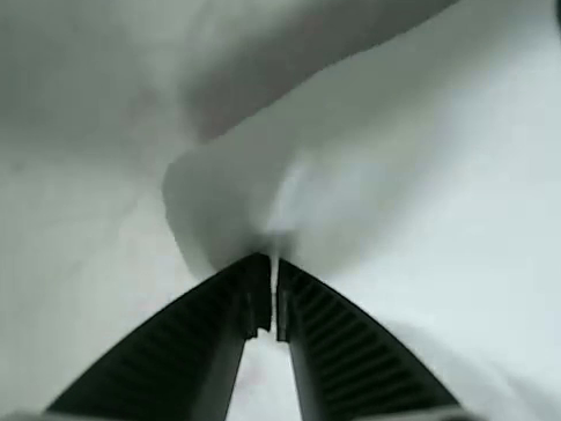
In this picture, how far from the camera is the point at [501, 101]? Looks like 13 centimeters.
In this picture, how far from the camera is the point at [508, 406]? Looks like 17 centimeters.
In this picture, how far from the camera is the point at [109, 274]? Looks like 17 centimeters.
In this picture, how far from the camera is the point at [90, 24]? Looks like 13 centimeters.
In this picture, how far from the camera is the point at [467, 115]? Looks like 13 centimeters.
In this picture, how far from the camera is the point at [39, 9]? Looks like 13 centimeters.
